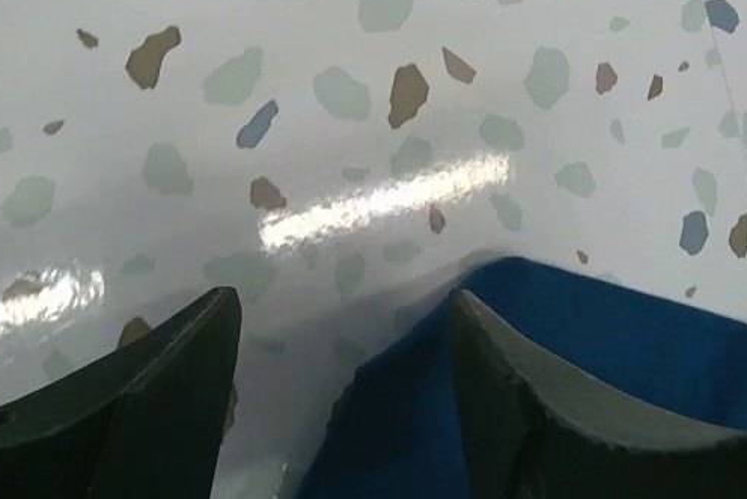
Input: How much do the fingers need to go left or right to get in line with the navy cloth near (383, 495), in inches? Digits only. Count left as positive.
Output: -0.4
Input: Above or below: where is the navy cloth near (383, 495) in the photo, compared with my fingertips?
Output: below
